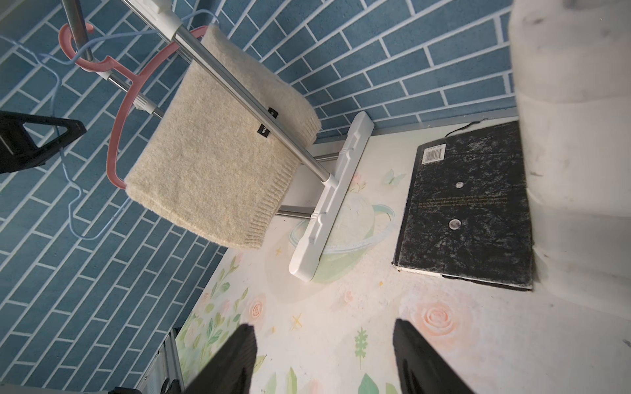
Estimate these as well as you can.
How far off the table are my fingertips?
Approximately 238 mm.
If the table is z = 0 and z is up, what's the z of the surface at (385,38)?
Approximately 168 mm.
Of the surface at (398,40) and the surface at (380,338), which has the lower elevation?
The surface at (380,338).
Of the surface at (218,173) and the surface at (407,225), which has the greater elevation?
The surface at (218,173).
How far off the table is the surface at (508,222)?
Approximately 19 mm.
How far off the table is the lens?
Approximately 320 mm.
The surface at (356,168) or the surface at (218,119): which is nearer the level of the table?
The surface at (356,168).
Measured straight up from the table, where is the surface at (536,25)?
Approximately 254 mm.
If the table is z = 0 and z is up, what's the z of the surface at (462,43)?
Approximately 110 mm.
